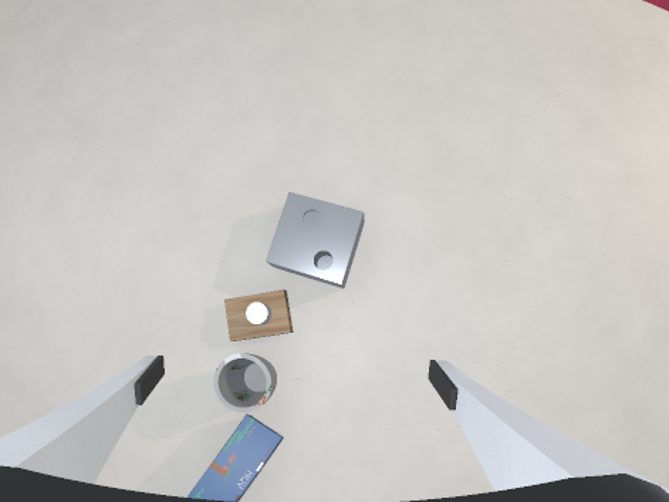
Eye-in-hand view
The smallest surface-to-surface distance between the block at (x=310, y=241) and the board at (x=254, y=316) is 1.9 cm.
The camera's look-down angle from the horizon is 79 deg.
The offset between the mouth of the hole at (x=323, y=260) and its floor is 2.7 cm.
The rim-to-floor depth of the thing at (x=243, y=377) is 5.8 cm.
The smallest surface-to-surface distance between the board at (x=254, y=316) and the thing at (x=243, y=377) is 1.8 cm.
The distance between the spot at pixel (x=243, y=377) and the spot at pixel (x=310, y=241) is 15.2 cm.
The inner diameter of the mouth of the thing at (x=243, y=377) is 4.4 cm.
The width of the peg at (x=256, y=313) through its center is 2.1 cm.
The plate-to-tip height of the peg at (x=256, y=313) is 1.8 cm.
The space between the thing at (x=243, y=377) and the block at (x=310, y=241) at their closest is 8.6 cm.
